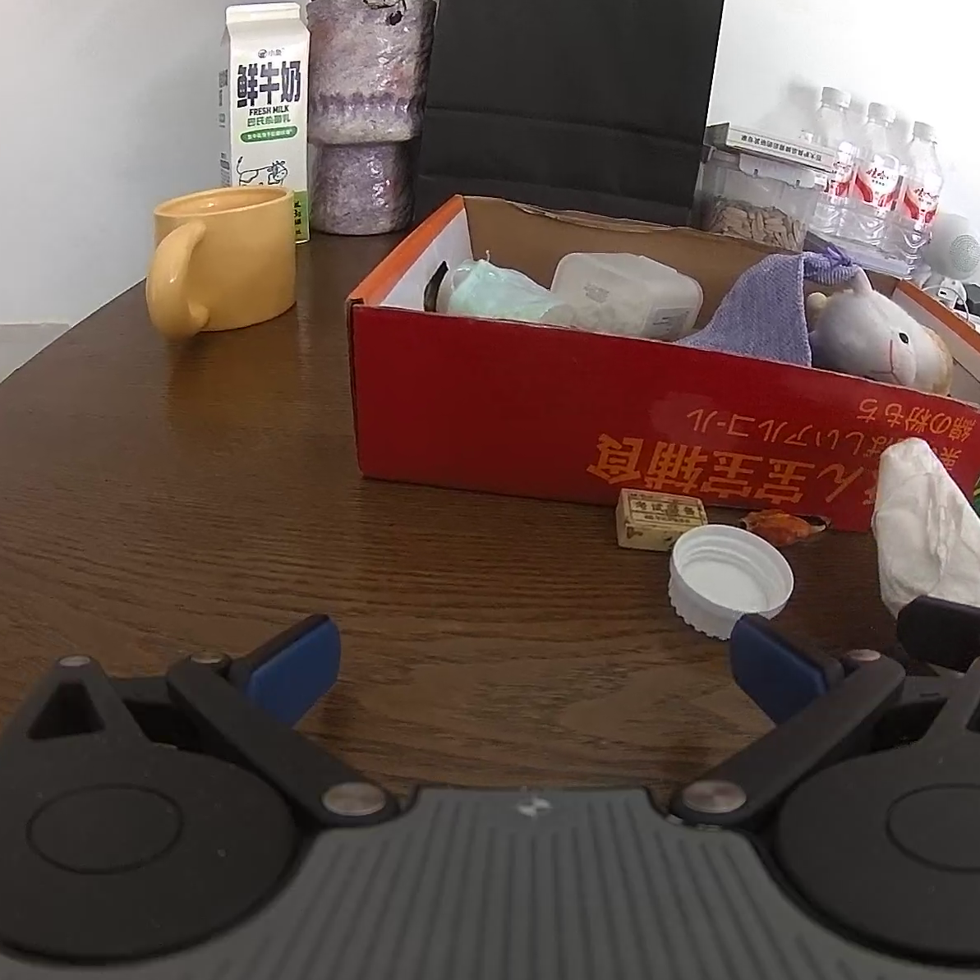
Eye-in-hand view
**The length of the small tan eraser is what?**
~3.1 centimetres

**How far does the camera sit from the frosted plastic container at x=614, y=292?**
~32.1 centimetres

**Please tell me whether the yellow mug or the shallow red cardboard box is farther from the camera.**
the yellow mug

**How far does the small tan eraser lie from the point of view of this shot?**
~21.1 centimetres

